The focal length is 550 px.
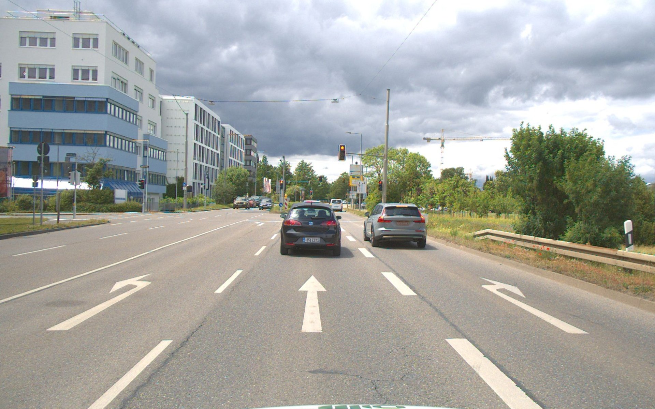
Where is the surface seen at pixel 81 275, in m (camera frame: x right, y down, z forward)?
(-5.04, 1.41, 11.02)

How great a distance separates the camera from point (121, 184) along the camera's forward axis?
68.6 meters

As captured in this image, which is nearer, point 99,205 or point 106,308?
point 106,308

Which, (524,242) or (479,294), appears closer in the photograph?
(479,294)

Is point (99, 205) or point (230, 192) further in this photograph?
point (230, 192)

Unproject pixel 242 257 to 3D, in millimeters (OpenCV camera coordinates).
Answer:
(-2413, 1436, 14673)

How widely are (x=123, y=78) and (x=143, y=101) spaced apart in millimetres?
8110

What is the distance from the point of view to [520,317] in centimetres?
748

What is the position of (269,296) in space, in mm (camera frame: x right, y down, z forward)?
(-1006, 1446, 8772)

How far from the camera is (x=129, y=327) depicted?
660 centimetres

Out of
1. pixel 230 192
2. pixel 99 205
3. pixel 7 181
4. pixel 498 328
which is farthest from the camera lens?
pixel 230 192

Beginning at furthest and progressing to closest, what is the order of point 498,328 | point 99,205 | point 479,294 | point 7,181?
point 99,205 > point 7,181 > point 479,294 > point 498,328

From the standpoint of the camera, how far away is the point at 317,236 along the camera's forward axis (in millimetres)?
14775

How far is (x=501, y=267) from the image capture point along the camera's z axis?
13306 mm

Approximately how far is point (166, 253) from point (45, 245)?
507cm

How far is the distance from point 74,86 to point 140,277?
61911 millimetres

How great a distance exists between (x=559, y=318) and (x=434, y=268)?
559 cm

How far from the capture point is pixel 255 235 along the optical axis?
75.7 feet

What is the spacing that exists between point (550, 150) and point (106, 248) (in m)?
13.1

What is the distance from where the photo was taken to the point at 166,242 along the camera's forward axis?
19.0 meters

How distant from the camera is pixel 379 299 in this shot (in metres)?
8.79

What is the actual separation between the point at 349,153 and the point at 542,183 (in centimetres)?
3360

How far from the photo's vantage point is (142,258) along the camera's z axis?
14225mm
